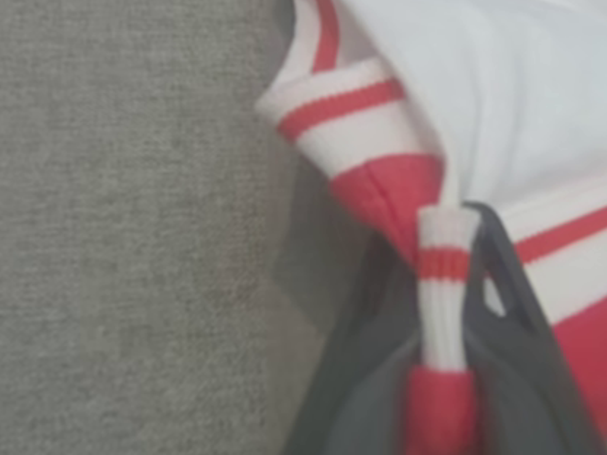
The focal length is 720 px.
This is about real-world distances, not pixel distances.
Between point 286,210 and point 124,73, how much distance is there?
46 millimetres

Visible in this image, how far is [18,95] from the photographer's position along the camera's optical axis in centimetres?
15.1

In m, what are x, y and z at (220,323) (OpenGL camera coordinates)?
(-0.013, -0.016, -0.130)

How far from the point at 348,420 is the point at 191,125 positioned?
0.091 m

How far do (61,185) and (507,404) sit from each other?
0.098 meters

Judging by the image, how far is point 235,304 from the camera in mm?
131

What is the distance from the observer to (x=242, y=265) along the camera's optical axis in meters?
0.134

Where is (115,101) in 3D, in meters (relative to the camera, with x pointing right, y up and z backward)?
(-0.037, 0.025, -0.151)

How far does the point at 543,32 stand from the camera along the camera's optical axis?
0.445 ft

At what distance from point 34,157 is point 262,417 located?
0.065 meters

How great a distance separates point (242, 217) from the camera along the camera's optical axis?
13.9cm

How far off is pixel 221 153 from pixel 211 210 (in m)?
0.013

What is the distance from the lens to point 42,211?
0.139 m

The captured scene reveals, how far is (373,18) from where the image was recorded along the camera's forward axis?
0.423ft

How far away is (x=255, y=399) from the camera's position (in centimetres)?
12.4

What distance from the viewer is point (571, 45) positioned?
0.448 feet

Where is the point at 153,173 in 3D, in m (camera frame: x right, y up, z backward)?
(-0.028, 0.010, -0.143)
